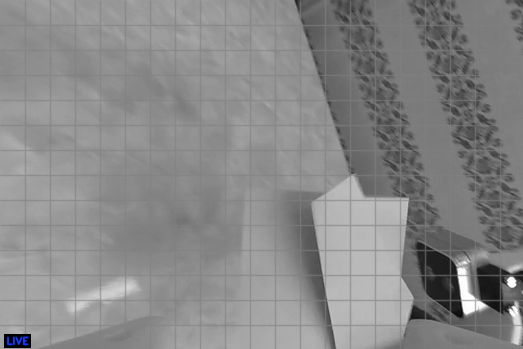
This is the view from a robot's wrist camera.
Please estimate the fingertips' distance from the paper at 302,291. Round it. about 10 centimeters
